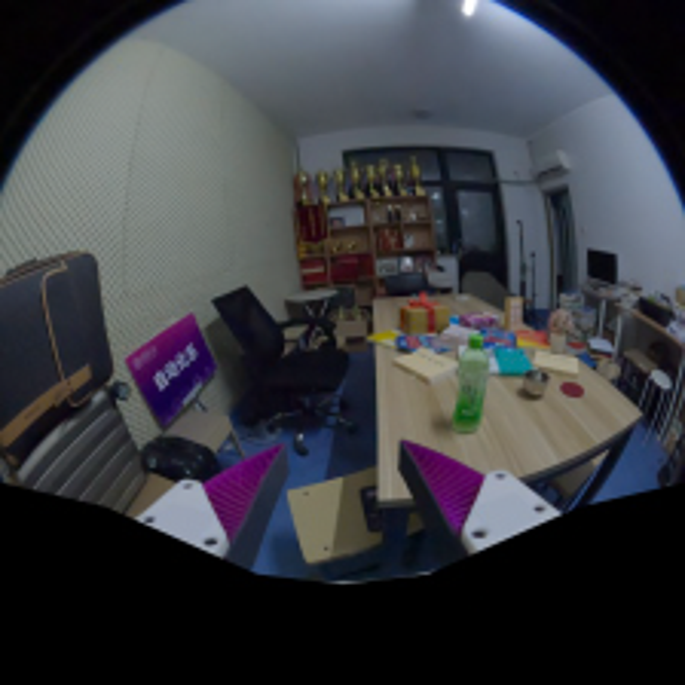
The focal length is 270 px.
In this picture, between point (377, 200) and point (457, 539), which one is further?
point (377, 200)

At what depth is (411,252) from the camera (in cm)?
328.4

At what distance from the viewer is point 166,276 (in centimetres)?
118.6

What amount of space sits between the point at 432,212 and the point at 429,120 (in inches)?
59.24

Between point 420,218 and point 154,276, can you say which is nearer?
point 154,276

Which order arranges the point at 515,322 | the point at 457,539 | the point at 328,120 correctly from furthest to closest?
the point at 328,120 > the point at 515,322 > the point at 457,539

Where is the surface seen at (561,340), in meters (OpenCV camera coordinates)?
(0.812, 0.000, 0.748)

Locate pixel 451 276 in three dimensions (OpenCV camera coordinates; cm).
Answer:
(132.5, -79.7, 306.9)

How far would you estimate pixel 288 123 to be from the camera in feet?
8.597

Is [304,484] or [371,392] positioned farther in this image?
[371,392]

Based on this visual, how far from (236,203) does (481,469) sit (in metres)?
2.288

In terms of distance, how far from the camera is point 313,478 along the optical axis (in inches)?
48.98

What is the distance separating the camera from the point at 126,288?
2.974 ft

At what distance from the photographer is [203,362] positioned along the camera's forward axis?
1453 mm

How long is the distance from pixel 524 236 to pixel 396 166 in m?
2.163

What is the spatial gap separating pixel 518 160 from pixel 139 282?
4795 millimetres

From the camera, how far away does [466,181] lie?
298.1 centimetres

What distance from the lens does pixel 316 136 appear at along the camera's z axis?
2.953m

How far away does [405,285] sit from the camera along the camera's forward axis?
7.715 ft

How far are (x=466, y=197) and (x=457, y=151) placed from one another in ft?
2.461

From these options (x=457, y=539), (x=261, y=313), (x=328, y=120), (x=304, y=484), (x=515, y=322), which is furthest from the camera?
(x=328, y=120)

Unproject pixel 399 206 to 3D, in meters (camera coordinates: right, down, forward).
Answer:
(0.716, -1.758, 3.129)

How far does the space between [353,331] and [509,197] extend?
3.111 m
